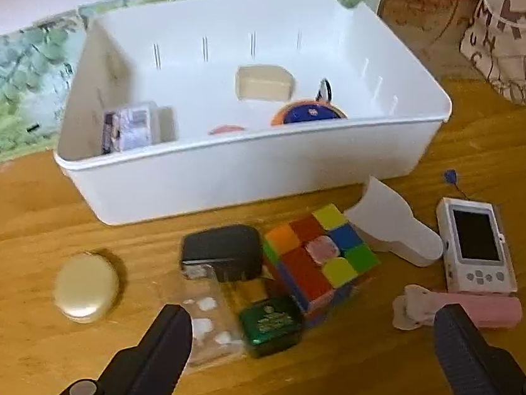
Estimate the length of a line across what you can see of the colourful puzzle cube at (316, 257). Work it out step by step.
Actual span ≈ 5.8 cm
Endpoints: (282, 285), (353, 229)
Apparent span = √((353 − 282)² + (285 − 229)²) = 90 px
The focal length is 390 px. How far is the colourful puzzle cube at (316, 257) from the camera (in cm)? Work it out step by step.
Depth = focal length × actual span / apparent span = 390 × 5.8 / 90 = 25.1 cm
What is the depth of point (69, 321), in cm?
24.1
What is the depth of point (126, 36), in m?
0.379
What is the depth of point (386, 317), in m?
0.277
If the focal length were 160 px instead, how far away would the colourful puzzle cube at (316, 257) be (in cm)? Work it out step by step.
Depth = focal length × actual span / apparent span = 160 × 5.8 / 90 = 10.3 cm
